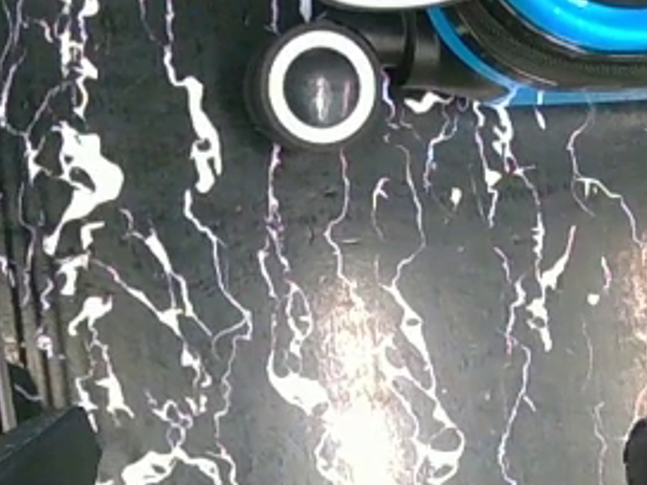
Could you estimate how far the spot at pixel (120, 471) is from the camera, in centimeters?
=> Roughly 42.4cm
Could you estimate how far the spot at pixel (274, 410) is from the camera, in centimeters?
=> Roughly 43.8cm
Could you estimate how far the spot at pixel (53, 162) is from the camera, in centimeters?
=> Roughly 42.3cm
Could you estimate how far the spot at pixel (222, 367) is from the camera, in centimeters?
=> Roughly 43.4cm
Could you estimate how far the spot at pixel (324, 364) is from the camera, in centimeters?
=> Roughly 44.4cm
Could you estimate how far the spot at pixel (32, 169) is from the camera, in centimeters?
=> Roughly 42.2cm
